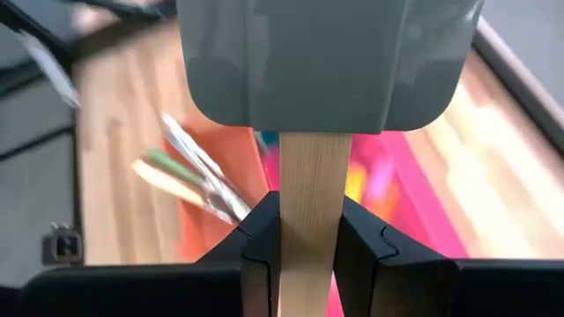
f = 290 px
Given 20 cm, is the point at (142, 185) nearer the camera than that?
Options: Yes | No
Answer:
No
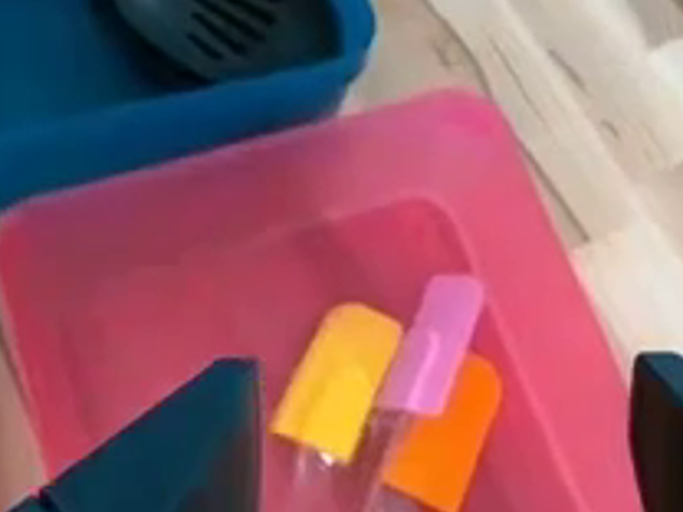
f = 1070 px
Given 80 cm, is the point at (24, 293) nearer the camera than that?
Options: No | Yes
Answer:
Yes
